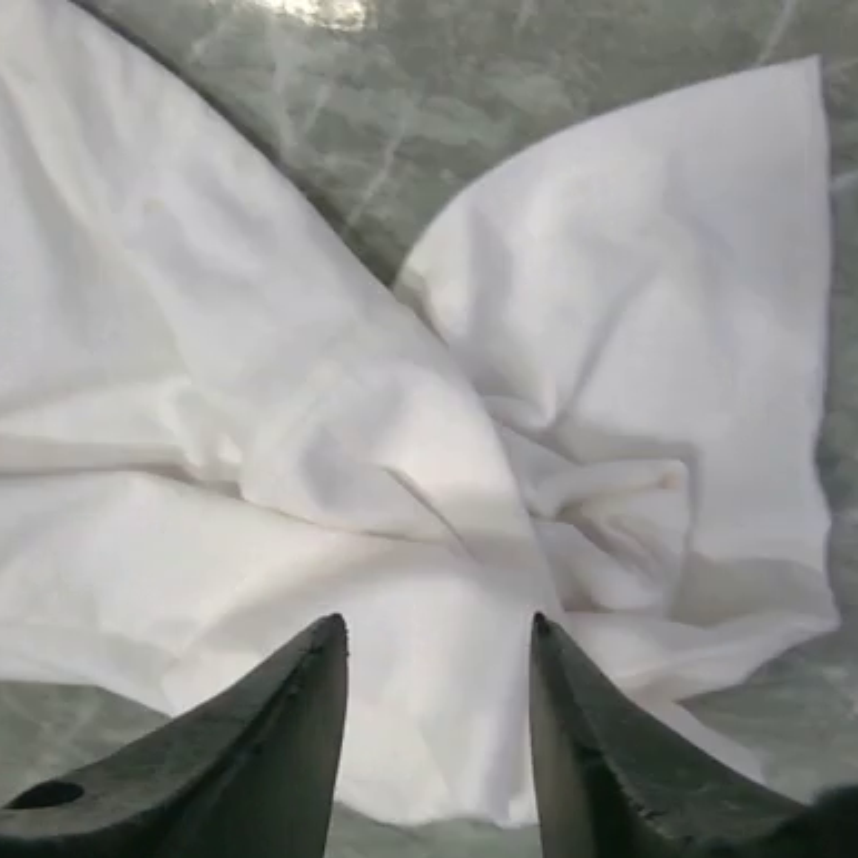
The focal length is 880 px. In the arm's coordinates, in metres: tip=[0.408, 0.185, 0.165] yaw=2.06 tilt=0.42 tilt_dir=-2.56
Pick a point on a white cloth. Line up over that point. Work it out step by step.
White cloth: at (36, 294)
Spot straight below the gripper: (467, 422)
Error right in the picture ≈ -0.130 m
Error up in the picture ≈ 0.032 m
Picture right, in the arm's axes = (cos(yaw), sin(yaw)) = (cos(2.06), sin(2.06)) = (-0.470, 0.883)
Picture up, in the arm's axes = (-sin(yaw), cos(yaw)) = (-0.883, -0.470)
Move = error right × picture right + error up × picture up = -0.130 × (-0.470, 0.883) + 0.032 × (-0.883, -0.470) = (0.033, -0.130) m
New position = tip + move = (0.408, 0.185) + (0.033, -0.130) = (0.441, 0.055) m
Length of the move = √(0.033² + (-0.130)²) = 0.134 m
Lined up already (within 0.02 m)? 0.134 ≥ 0.02, so no
